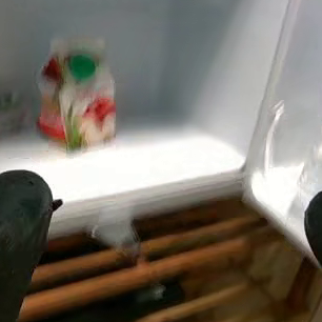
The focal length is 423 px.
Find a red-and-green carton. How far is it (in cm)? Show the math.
Location: (77, 94)
Edges: (77, 40), (77, 149)
Span in the image = 149 - 40 = 109 px
True span ≈ 11.6 cm
Depth = focal length · true span / span in the image = 423 · 11.6 / 109 = 45.0 cm
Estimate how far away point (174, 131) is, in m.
0.530
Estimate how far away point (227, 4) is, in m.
0.467
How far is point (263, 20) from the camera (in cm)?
43.0
